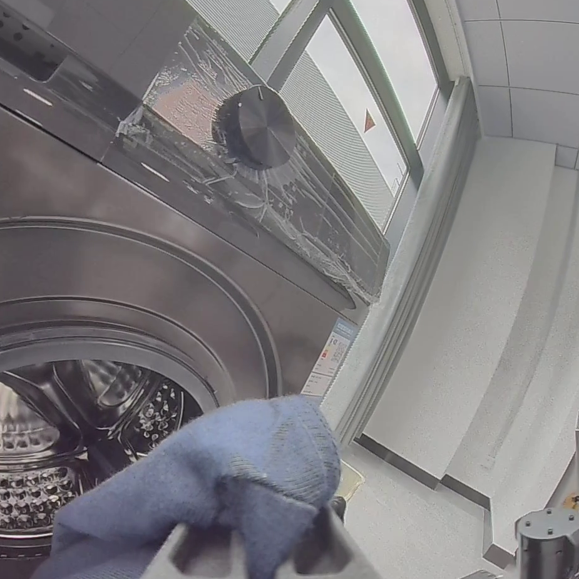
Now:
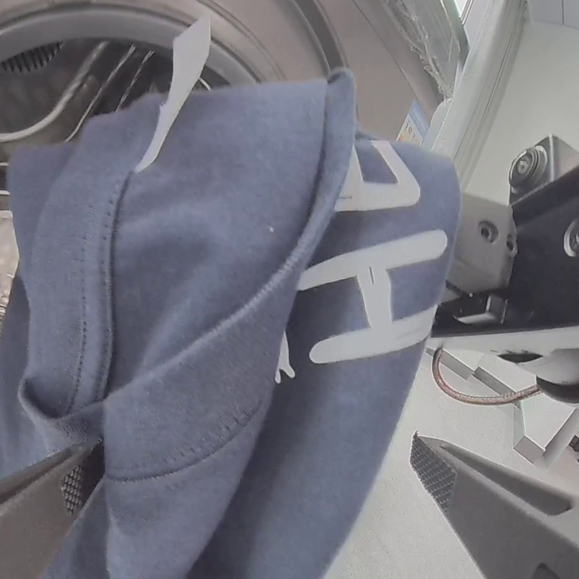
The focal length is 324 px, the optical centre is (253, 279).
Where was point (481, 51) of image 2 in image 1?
[435, 172]
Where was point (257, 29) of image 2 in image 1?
[181, 317]
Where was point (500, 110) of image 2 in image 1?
[453, 227]
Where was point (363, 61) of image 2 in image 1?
[283, 312]
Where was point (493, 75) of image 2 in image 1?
[446, 197]
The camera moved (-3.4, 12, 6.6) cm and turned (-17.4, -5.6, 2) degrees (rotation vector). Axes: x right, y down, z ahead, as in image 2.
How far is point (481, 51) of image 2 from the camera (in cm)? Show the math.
Same point in image 1: (435, 172)
Lens distortion: too large to triangulate
Depth ≈ 145.7 cm
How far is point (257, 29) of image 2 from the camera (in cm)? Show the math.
Same point in image 1: (181, 317)
Lens distortion: too large to triangulate
Depth ≈ 18.1 cm
